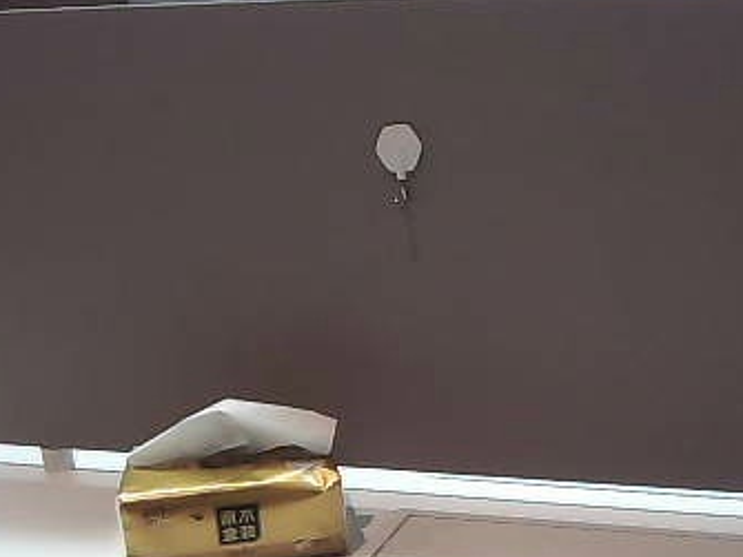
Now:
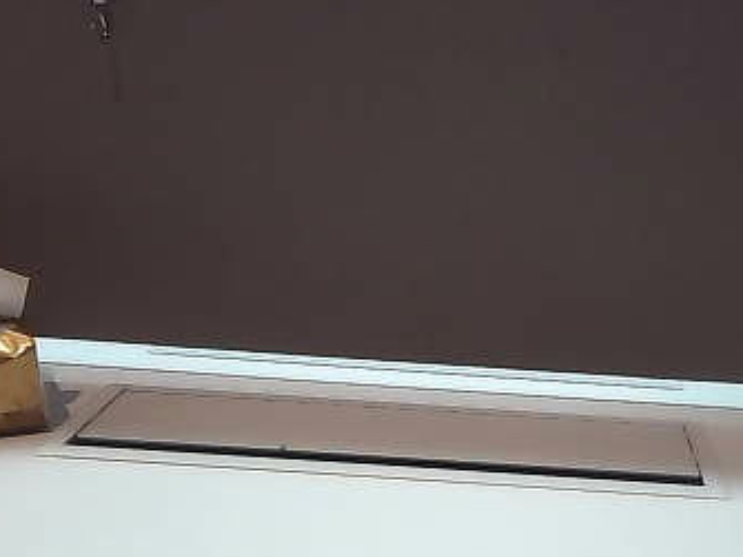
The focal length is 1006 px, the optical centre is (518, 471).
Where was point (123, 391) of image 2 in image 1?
[408, 516]
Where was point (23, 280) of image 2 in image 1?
[332, 422]
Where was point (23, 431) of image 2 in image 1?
[327, 555]
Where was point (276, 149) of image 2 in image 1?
[549, 296]
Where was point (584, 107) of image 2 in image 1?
out of view
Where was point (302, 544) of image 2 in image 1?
out of view
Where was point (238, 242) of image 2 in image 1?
[513, 380]
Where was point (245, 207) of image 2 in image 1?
[520, 348]
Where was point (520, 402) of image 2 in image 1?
out of view
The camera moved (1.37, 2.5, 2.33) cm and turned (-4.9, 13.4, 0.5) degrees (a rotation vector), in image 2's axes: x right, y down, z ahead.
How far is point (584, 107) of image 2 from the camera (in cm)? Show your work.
In image 1: out of view, so can't triangulate
Depth: about 61.4 cm
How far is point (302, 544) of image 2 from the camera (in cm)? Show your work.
In image 1: out of view, so can't triangulate
Depth: about 49.4 cm
